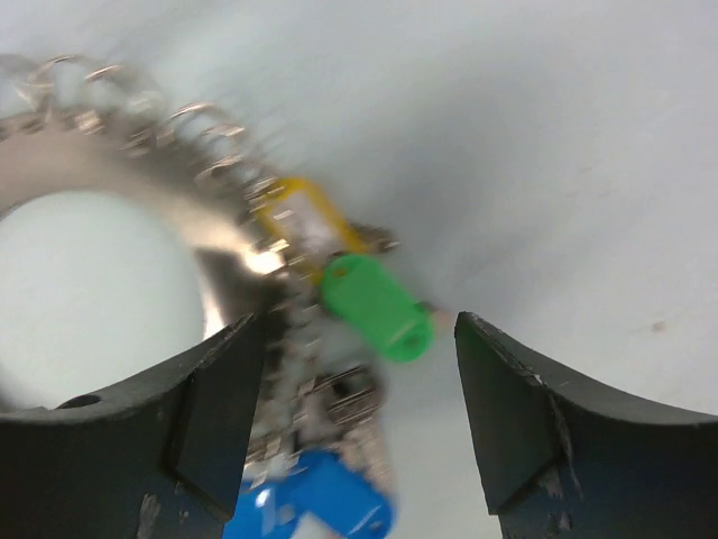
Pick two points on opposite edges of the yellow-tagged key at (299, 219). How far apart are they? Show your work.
Real size ≈ 3.3 cm
Edges: (271, 186), (331, 255)
Apparent size = √((331 - 271)² + (255 - 186)²) = 91 px
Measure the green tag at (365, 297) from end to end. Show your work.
Real size ≈ 4.8 cm
Edges: (330, 263), (422, 351)
Apparent size = √((422 - 330)² + (351 - 263)²) = 127 px
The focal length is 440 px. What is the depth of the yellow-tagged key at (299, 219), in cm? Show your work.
Depth = focal length · real size / apparent size = 440 · 3.3 / 91 = 16.0 cm
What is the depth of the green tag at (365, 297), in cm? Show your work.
Depth = focal length · real size / apparent size = 440 · 4.8 / 127 = 16.6 cm
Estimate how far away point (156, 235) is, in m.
0.16
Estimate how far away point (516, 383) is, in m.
0.09
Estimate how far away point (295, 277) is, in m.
0.16
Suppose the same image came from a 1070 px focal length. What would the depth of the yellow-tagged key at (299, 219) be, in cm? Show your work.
Depth = focal length · real size / apparent size = 1070 · 3.3 / 91 = 38.8 cm
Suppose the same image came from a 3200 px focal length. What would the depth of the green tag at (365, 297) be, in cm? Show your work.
Depth = focal length · real size / apparent size = 3200 · 4.8 / 127 = 120.9 cm
